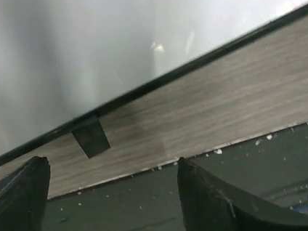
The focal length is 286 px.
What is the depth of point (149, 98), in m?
0.16
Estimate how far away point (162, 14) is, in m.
0.10
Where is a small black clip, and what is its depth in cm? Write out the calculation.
Position in the image: (92, 136)
Opposite edges: (78, 144), (103, 130)
Apparent size = √((103 - 78)² + (144 - 130)²) = 29 px
True size ≈ 1.4 cm
Depth = focal length · true size / apparent size = 286 · 1.4 / 29 = 13.8 cm
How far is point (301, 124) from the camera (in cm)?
16.7
